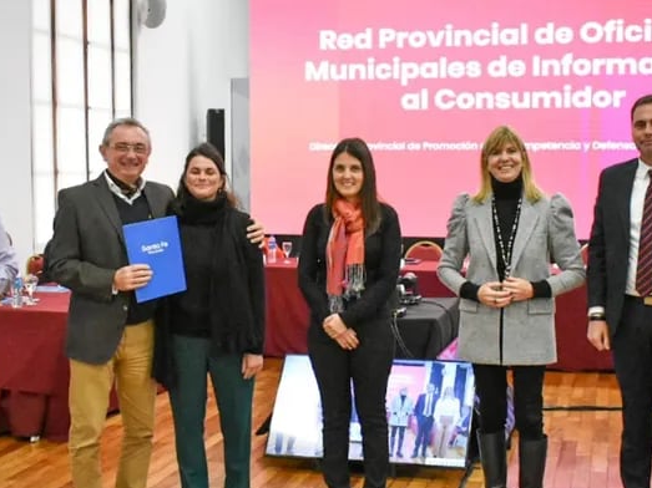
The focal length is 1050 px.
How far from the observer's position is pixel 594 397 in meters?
6.48

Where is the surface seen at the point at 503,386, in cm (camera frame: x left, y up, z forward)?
(-64, -51, 373)

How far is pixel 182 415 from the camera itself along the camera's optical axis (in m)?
3.78

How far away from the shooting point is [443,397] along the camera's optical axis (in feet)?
15.9

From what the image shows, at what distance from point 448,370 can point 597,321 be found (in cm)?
144

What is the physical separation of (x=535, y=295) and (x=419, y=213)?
5667mm

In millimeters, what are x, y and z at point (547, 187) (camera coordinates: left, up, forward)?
(-1869, 476, 8817)

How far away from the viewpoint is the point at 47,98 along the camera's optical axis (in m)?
8.72

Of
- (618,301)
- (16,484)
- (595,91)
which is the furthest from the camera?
(595,91)

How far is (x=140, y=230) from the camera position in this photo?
11.6 ft

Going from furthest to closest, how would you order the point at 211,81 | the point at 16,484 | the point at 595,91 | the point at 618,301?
the point at 211,81 → the point at 595,91 → the point at 16,484 → the point at 618,301

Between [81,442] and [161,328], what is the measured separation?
485 millimetres

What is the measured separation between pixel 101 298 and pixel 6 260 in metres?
0.59

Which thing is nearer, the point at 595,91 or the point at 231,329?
the point at 231,329

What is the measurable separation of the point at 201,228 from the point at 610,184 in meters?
1.43

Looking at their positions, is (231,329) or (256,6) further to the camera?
(256,6)

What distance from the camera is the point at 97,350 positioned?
11.8 feet

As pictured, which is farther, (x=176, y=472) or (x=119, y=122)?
(x=176, y=472)

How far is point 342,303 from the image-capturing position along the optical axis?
372 centimetres

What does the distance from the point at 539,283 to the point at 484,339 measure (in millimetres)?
271

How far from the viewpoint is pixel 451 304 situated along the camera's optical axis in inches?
234

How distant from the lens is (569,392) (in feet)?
21.8

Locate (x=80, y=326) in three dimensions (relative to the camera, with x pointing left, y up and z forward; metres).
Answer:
(0.84, -0.28, 3.59)
